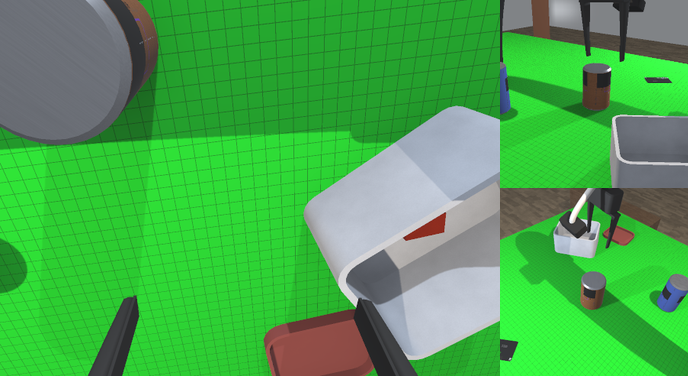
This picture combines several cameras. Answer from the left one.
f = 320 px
[request] In the direction the gripper is pointing, how far off is the bin @ column 400, row 200? Measure in inches.
[reply] roughly 4.5in
[request] How far should you strafe to line up with the bin @ column 400, row 200? Measure in inches.
[reply] right: 4.7in
[request] Should the TCP slide left or right to align with the tray @ column 318, row 347?
[reply] right
[request] need to line up on the can @ column 48, row 49, how much each way
Measure in inches.
[reply] left: 3.1in, up: 3.4in
[request] How far must you still advance to be level with the tray @ column 318, row 347? Measure in inches.
[reply] roughly 6.8in
[request] How far ahead of the fingertips, in the direction they point, is the can @ column 48, row 49? Measure in inches.
[reply] roughly 1.9in
